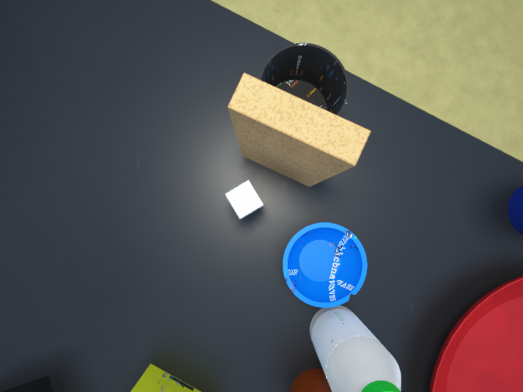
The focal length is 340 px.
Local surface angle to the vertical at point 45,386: 0°
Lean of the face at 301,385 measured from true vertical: 7°
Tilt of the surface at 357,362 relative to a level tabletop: 66°
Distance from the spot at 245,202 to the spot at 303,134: 10.2cm
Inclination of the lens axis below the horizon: 88°
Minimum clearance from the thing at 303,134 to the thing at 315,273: 3.7cm
